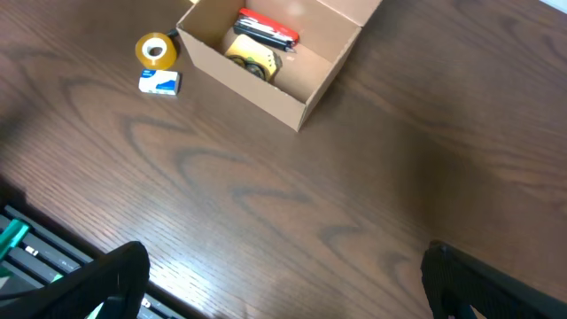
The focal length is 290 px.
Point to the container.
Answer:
(265, 75)

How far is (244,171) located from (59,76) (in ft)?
1.030

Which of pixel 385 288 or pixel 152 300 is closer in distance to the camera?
pixel 152 300

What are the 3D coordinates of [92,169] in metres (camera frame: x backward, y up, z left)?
(-0.400, -0.016, 0.264)

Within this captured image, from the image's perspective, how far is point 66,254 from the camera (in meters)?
0.359

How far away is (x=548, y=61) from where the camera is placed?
488 mm

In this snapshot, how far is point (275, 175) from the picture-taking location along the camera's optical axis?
16.35 inches

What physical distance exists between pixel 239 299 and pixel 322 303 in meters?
0.109

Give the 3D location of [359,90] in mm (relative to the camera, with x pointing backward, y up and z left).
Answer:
(-455, 107, -124)

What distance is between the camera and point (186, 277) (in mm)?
378

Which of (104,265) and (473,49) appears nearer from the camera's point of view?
(104,265)

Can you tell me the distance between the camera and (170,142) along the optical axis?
0.416 meters

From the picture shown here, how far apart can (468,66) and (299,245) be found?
0.407 metres

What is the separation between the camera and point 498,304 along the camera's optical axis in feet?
0.199

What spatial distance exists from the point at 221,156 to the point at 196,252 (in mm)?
136

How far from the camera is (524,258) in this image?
16.19 inches

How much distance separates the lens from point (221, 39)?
45.5 cm

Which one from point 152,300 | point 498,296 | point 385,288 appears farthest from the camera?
point 385,288
